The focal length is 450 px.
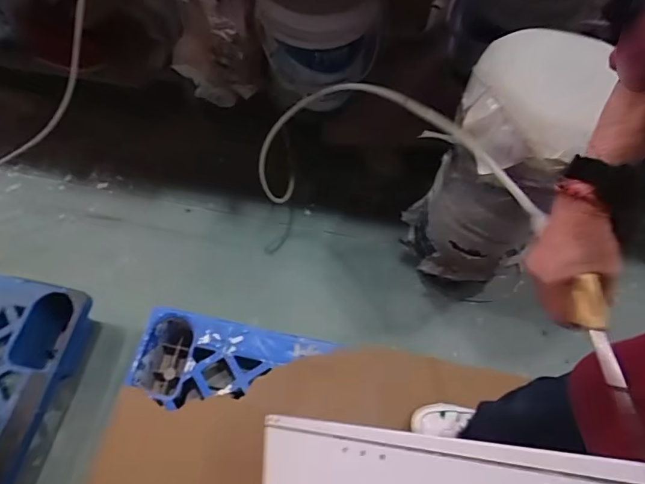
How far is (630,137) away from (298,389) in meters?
0.860

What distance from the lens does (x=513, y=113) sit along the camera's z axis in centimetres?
81.6

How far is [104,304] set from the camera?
1.301m

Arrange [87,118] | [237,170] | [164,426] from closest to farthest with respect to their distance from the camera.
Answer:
1. [164,426]
2. [87,118]
3. [237,170]

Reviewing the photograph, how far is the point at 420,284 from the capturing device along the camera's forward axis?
132.0 centimetres

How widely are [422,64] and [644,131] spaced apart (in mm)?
1087

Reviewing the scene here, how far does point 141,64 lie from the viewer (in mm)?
1339

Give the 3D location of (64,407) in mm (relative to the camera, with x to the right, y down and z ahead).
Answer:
(-633, 405, 1108)

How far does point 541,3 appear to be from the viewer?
1.227m

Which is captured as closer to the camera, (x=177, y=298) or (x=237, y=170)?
(x=177, y=298)

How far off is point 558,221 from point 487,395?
0.747 m

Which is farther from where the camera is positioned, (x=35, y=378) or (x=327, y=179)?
(x=327, y=179)

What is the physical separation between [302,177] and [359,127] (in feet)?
0.779

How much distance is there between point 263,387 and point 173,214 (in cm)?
62.8

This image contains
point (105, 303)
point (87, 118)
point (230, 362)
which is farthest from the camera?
point (87, 118)

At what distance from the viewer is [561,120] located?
801 mm

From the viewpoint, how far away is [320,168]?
1.433m

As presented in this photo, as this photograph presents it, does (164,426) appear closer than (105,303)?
Yes

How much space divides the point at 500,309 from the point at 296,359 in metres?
0.610

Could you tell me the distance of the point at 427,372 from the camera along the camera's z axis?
3.573 feet

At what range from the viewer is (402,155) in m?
1.439

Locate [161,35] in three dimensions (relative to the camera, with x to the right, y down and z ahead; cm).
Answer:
(-45.8, -58.8, 128.7)

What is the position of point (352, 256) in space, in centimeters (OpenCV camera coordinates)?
(8.9, 4.4, 134.6)
